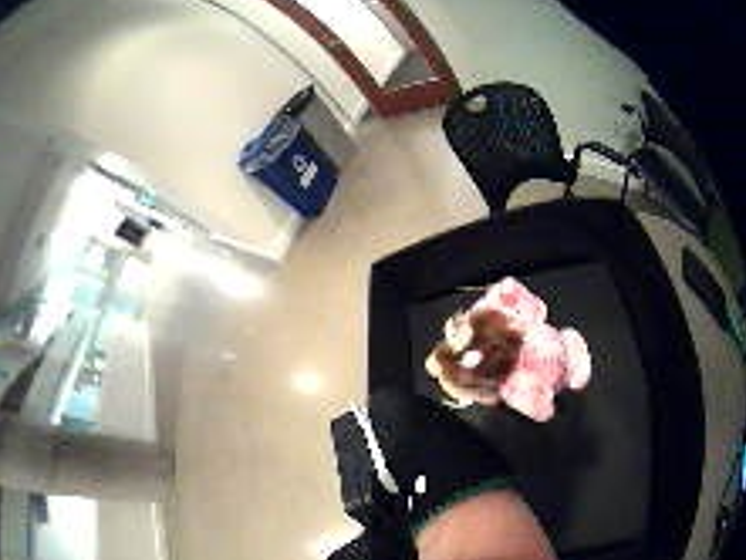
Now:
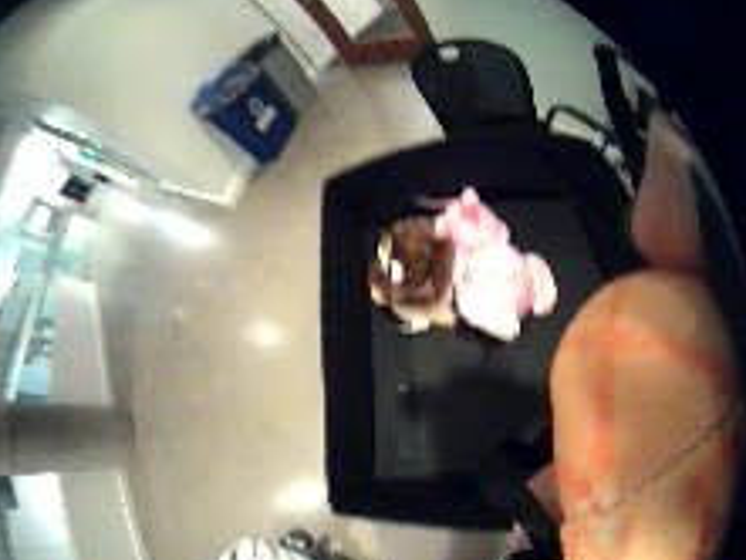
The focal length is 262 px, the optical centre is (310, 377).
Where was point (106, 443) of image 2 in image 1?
[145, 478]
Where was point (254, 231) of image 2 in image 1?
[301, 285]
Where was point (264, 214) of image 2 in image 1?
[310, 268]
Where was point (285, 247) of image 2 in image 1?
[330, 302]
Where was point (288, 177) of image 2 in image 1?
[331, 231]
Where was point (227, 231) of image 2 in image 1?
[275, 284]
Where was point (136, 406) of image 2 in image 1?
[178, 445]
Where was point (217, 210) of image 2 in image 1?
[266, 263]
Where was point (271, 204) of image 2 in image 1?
[316, 258]
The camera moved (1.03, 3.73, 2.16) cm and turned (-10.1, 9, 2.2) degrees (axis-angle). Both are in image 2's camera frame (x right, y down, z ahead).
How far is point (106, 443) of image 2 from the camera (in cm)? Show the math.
Same point in image 1: (145, 478)
Lens distortion: too large to triangulate
Depth: about 206.8 cm
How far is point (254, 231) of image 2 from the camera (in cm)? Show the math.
Same point in image 1: (301, 285)
Lens distortion: too large to triangulate
Depth: about 156.8 cm
